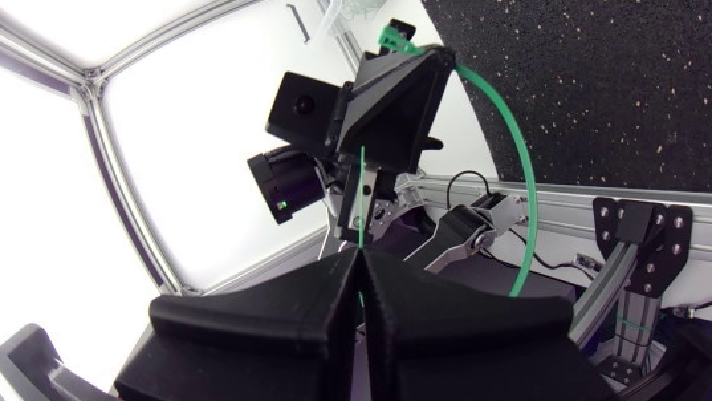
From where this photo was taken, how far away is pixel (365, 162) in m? 0.176 metres
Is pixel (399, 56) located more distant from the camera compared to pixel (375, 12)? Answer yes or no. no
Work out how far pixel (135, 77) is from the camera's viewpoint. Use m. 0.634 metres
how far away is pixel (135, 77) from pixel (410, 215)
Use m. 1.009 metres
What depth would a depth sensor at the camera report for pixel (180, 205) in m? 0.722 metres
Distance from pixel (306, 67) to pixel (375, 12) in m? 0.267 metres
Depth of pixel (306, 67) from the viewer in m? 0.782 metres
